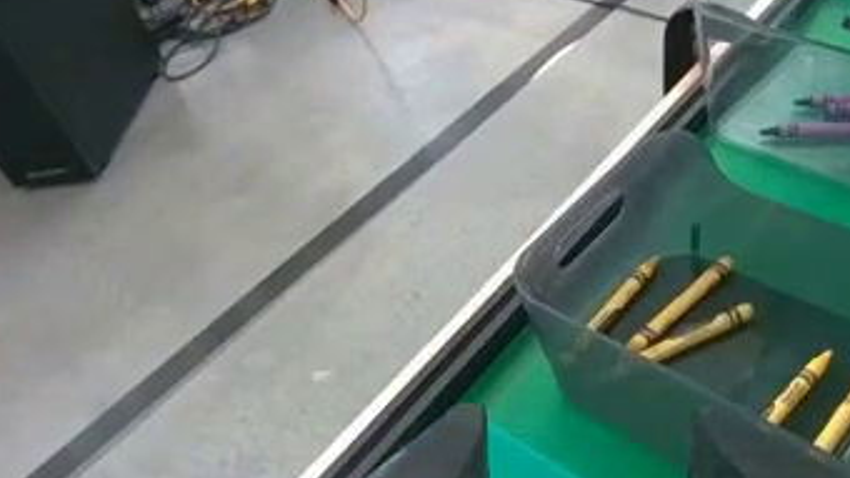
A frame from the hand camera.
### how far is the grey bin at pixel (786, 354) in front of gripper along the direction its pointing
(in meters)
approximately 0.284m

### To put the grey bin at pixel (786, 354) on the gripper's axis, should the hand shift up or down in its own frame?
down

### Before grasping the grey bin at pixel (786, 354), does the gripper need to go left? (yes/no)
no

